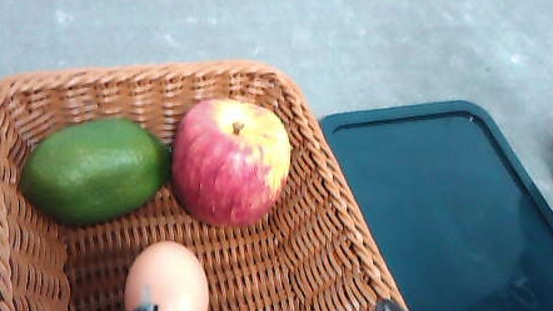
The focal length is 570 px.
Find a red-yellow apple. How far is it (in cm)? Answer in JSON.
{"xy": [233, 143], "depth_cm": 31.6}
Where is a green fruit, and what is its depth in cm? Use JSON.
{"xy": [96, 170], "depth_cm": 31.2}
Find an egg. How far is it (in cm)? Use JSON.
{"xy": [165, 277], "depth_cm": 29.3}
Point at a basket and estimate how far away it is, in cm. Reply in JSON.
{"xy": [302, 276], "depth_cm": 34.7}
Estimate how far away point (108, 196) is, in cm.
31.9
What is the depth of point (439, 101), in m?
0.488
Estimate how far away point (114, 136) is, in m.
0.321
